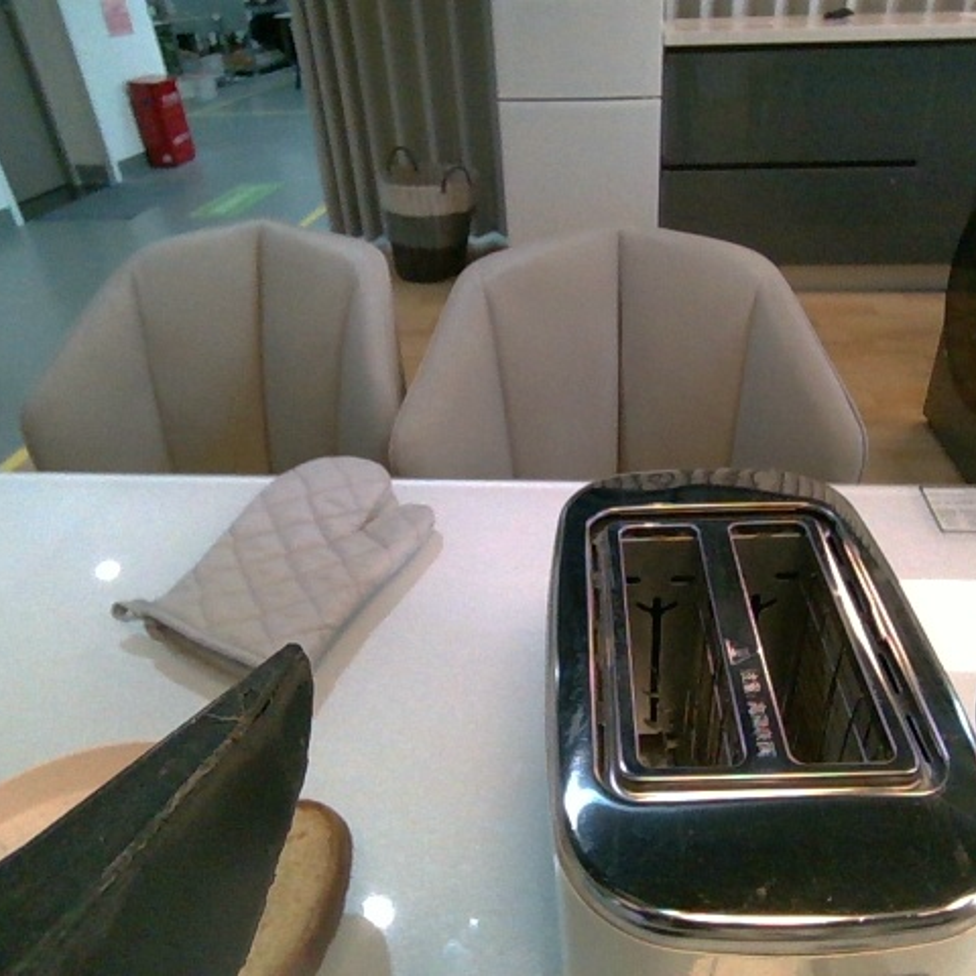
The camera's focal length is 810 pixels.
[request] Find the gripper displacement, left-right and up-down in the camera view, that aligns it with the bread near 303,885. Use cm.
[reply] left by 13.8, down by 28.0
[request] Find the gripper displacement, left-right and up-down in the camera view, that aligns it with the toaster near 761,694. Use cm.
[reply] right by 6.0, down by 14.5
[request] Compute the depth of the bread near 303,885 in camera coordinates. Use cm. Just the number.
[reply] 38.1
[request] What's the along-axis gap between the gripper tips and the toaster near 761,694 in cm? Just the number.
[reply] 14.8
